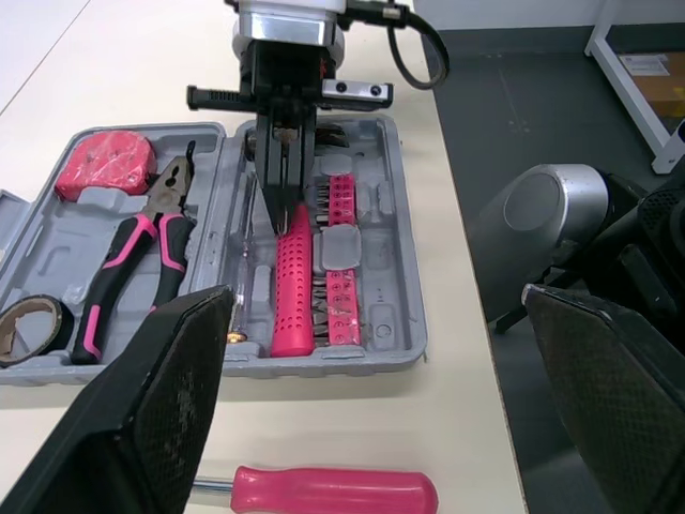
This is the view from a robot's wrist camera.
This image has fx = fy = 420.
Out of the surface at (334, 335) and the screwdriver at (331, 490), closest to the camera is the screwdriver at (331, 490).
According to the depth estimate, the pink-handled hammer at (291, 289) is 22.7 centimetres from the camera.
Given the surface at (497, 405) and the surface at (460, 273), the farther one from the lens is the surface at (460, 273).
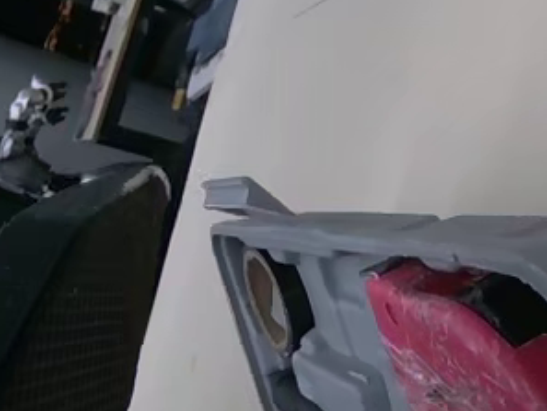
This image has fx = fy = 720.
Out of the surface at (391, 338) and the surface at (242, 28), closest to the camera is the surface at (391, 338).
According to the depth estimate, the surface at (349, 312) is 17.4 centimetres from the camera.
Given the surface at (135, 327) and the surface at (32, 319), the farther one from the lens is the surface at (135, 327).
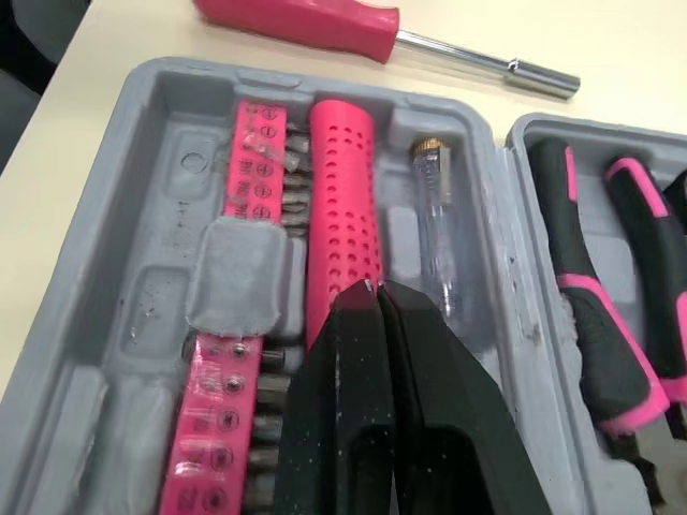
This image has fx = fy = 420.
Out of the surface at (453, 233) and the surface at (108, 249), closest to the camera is the surface at (108, 249).
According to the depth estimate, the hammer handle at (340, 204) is 12.1 centimetres from the camera.
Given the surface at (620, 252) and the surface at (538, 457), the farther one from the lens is the surface at (620, 252).
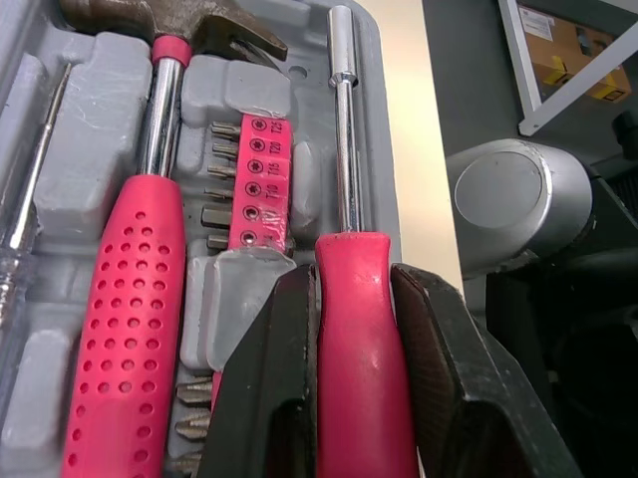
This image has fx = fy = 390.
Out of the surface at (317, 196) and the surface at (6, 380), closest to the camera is the surface at (6, 380).
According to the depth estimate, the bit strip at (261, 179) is 11.3 centimetres from the camera.
